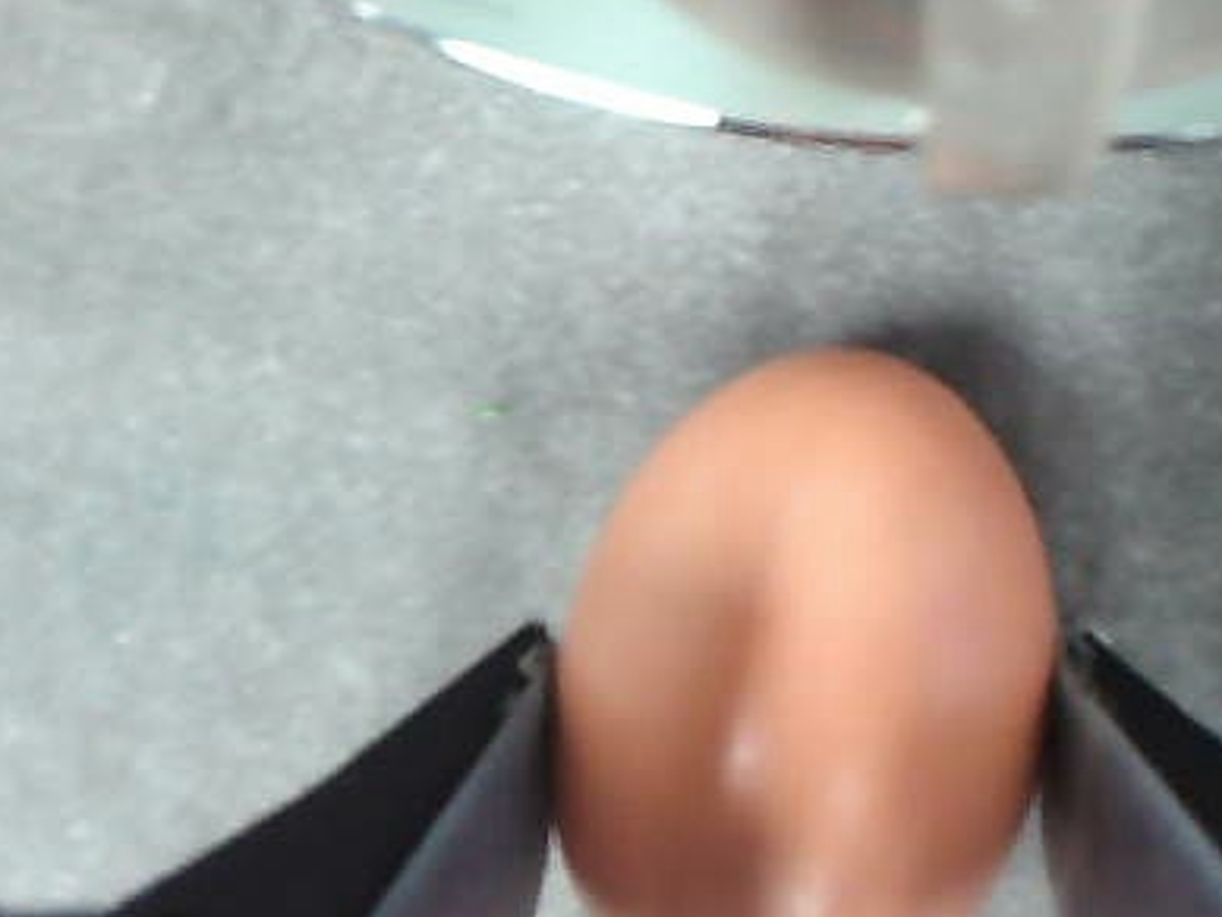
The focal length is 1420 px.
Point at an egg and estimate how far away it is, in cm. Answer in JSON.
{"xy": [807, 657], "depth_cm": 10.3}
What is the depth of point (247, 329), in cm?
15.9
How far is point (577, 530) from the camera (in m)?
0.151
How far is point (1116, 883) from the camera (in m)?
0.107
